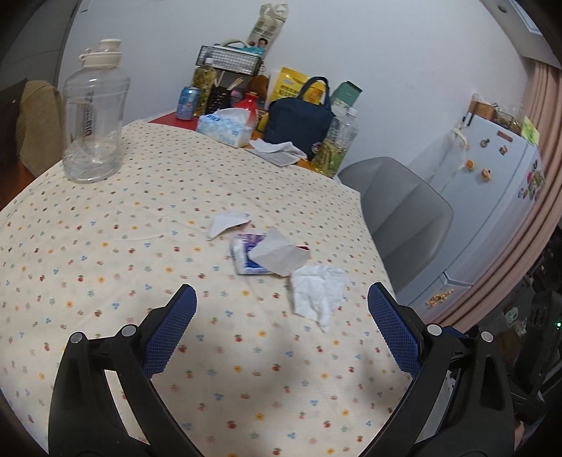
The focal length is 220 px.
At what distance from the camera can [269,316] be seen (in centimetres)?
21.7

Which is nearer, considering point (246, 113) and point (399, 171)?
point (246, 113)

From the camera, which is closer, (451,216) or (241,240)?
(241,240)

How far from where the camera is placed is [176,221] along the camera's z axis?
26.7 cm

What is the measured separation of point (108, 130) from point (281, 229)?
32.9cm

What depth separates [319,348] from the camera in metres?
0.20

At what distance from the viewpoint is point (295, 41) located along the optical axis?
70.6cm

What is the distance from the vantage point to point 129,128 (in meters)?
0.42

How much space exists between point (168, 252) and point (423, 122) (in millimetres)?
1278

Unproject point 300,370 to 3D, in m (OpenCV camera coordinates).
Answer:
(0.020, 0.143, 0.178)

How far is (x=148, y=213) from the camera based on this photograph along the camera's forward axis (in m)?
0.25

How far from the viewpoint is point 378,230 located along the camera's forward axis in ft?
2.40

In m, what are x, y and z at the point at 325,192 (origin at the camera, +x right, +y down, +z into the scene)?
(0.113, -0.083, 0.536)

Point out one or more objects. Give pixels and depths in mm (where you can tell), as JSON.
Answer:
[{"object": "crumpled white tissue", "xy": [318, 291], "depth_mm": 236}, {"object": "dotted tablecloth", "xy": [105, 246], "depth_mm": 186}, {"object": "torn white scrap", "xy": [226, 223], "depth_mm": 282}, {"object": "blue-and-white wrapper", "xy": [249, 254], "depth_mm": 245}, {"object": "clear water jug", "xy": [92, 116]}, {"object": "tissue box", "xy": [225, 127], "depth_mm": 508}]

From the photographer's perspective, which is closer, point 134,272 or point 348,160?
point 134,272

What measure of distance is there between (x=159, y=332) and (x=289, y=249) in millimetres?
168

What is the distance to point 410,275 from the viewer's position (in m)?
0.54

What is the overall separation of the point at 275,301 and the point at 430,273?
1099 millimetres
